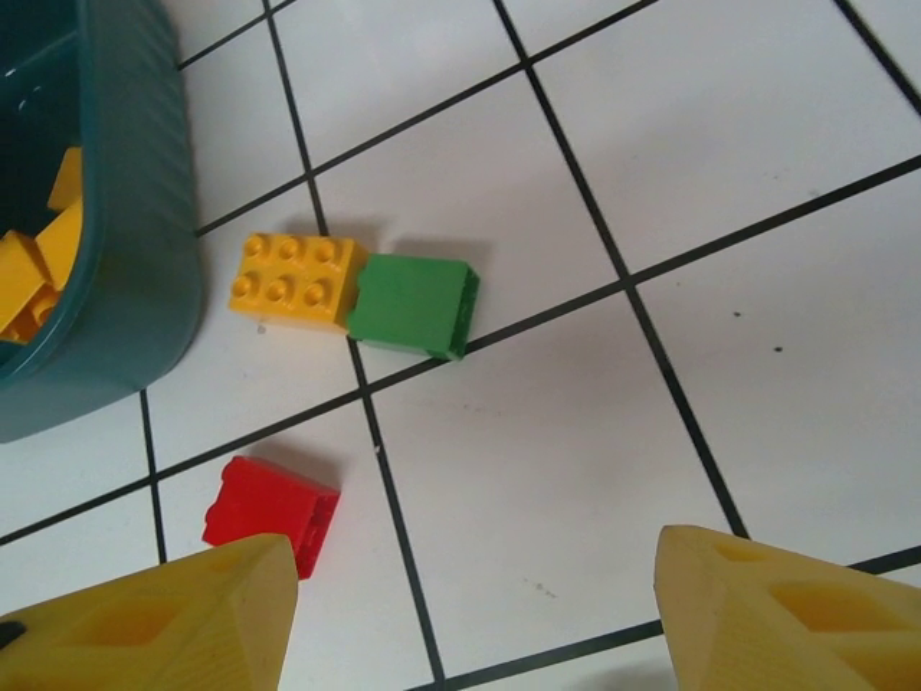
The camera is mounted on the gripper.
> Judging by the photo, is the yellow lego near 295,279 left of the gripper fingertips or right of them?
left
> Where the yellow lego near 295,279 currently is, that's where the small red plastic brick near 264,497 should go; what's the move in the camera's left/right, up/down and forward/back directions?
right by 0.8 cm, up by 7.6 cm, forward by 1.2 cm
